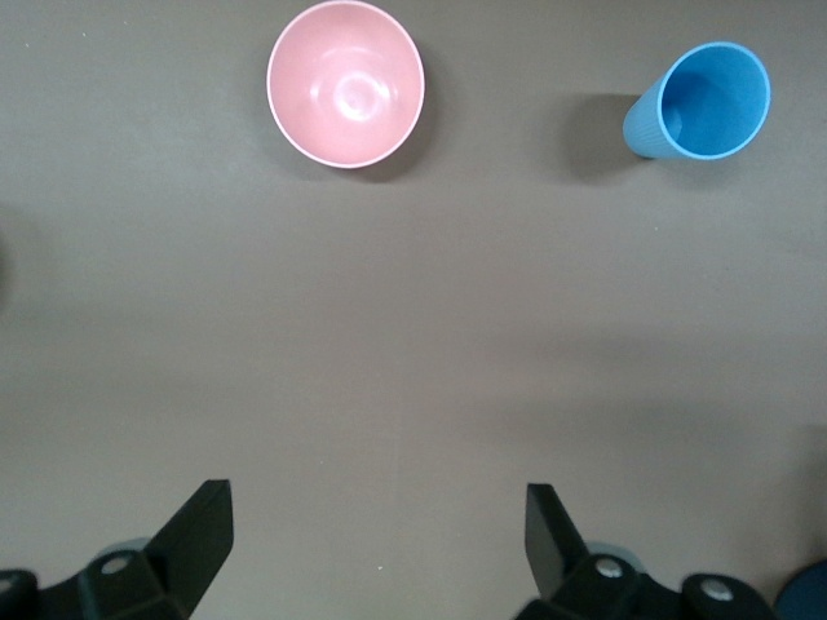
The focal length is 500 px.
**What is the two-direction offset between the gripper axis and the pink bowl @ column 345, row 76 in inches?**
left 2; up 9

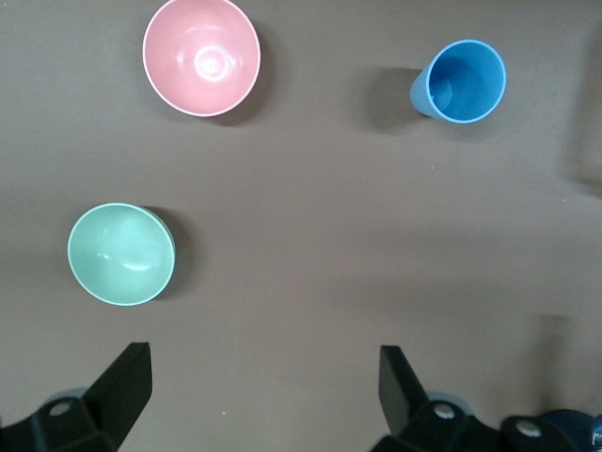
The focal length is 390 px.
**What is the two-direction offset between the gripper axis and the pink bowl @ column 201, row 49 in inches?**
left 4; up 9

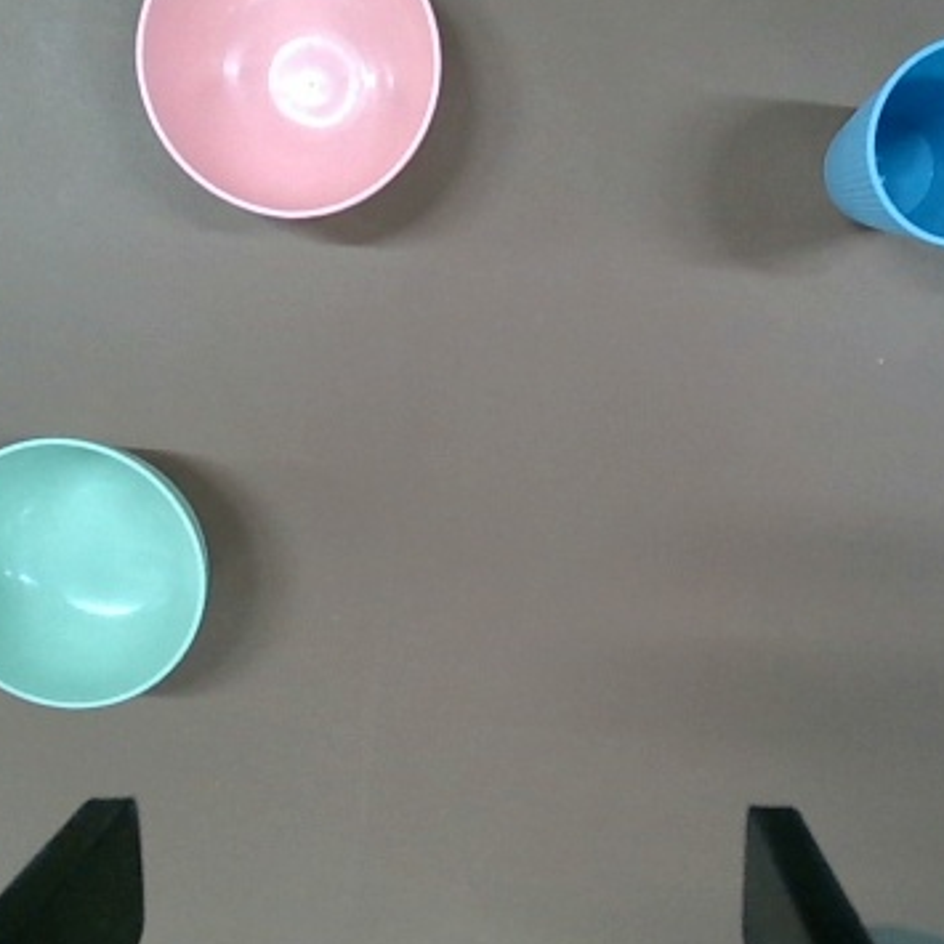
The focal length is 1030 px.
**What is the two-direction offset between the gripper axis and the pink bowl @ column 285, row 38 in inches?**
left 4; up 9

